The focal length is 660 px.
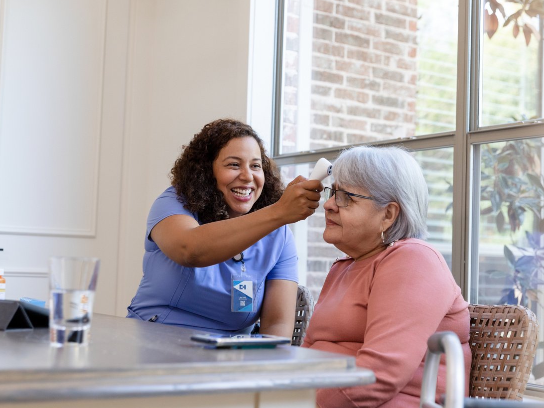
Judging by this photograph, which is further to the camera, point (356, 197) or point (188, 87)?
point (188, 87)

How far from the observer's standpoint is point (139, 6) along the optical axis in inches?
166

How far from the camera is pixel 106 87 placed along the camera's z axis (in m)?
4.09

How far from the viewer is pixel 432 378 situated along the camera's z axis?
116 centimetres

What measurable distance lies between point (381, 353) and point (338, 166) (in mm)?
597

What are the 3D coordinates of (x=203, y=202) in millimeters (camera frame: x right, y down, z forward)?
(-229, -5, 2202)

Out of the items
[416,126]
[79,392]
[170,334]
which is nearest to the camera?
[79,392]

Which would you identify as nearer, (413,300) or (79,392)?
(79,392)

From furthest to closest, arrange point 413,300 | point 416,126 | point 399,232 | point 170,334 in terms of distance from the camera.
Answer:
1. point 416,126
2. point 399,232
3. point 413,300
4. point 170,334

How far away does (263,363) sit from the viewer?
3.02 feet

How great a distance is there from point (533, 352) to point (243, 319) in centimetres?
96

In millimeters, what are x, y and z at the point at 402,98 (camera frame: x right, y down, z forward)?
(624, -504, 3184)

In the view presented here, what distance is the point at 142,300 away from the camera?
220cm

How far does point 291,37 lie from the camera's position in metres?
3.51

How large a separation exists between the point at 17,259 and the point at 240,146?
201 centimetres

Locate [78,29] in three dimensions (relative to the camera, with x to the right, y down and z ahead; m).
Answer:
(-1.17, -1.06, 4.02)

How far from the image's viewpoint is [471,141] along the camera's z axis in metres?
2.42

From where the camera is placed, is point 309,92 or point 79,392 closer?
point 79,392

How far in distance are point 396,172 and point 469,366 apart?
53 centimetres

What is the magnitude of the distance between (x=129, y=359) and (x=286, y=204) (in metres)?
0.99

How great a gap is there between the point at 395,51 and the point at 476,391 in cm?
201

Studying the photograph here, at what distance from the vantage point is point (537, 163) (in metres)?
2.29

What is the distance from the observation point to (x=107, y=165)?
409 cm
